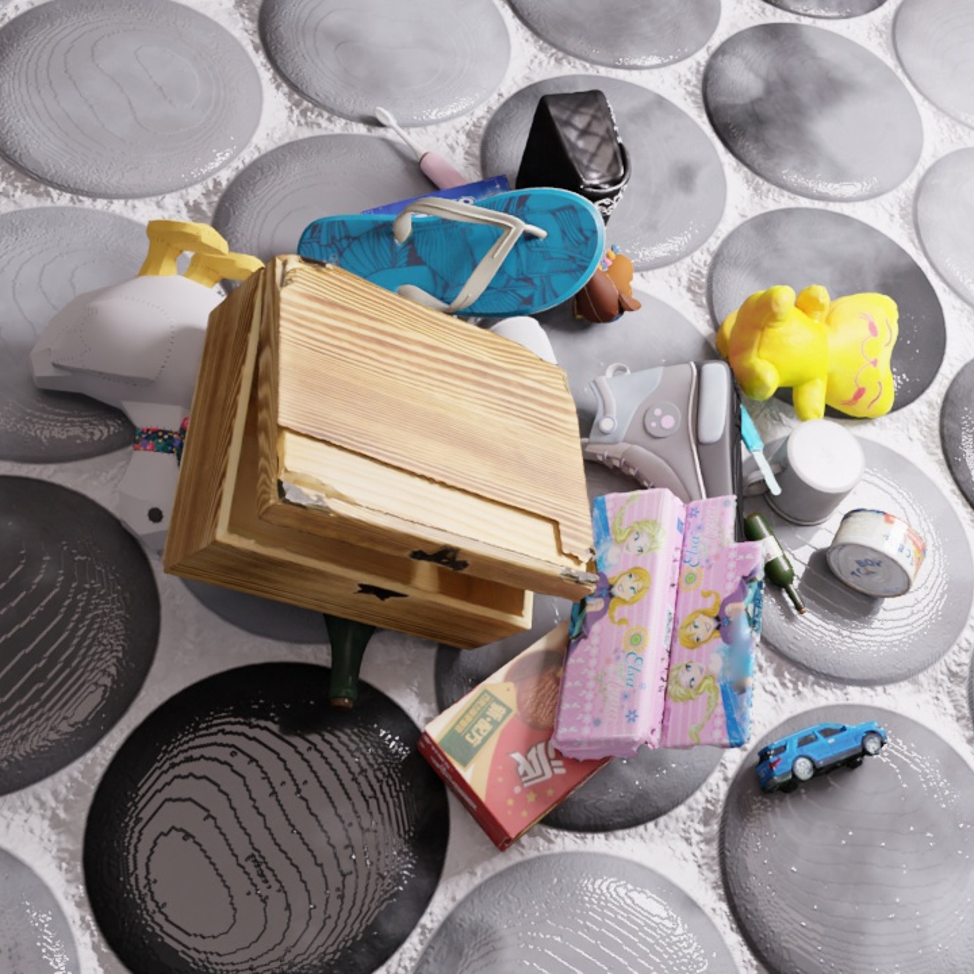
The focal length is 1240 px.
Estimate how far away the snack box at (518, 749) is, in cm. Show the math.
Endpoints: (419, 749), (567, 631)
Physical size ≈ 15.9 cm
Apparent size = √((567 - 419)² + (749 - 631)²) = 189 px
Depth = focal length · physical size / apparent size = 1240 · 15.9 / 189 = 104.3 cm
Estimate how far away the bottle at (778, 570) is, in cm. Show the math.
Endpoints: (752, 513), (800, 614)
Physical size ≈ 10.5 cm
Apparent size = √((800 - 752)² + (614 - 513)²) = 112 px
Depth = focal length · physical size / apparent size = 1240 · 10.5 / 112 = 116.2 cm
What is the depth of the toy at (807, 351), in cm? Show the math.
Endpoints: (715, 342), (896, 341)
Physical size ≈ 17.9 cm
Apparent size = √((896 - 715)² + (342 - 341)²) = 181 px
Depth = focal length · physical size / apparent size = 1240 · 17.9 / 181 = 122.6 cm
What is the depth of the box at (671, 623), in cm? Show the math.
Endpoints: (661, 488), (663, 748)
Physical size ≈ 20.9 cm
Apparent size = √((663 - 661)² + (748 - 488)²) = 260 px
Depth = focal length · physical size / apparent size = 1240 · 20.9 / 260 = 99.7 cm
